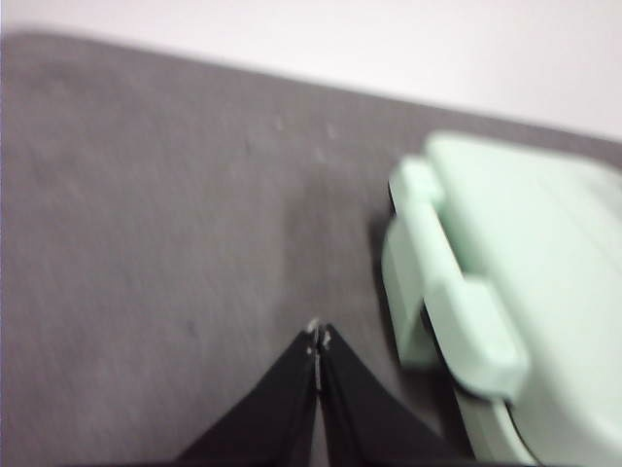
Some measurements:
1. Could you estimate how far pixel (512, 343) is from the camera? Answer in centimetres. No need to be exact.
roughly 18 cm
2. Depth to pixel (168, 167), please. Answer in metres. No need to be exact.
roughly 0.36 m
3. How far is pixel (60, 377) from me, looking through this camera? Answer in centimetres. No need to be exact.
roughly 20 cm
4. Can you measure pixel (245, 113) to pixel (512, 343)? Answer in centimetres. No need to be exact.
roughly 39 cm
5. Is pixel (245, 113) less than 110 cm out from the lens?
yes
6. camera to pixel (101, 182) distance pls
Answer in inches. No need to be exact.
roughly 13 in
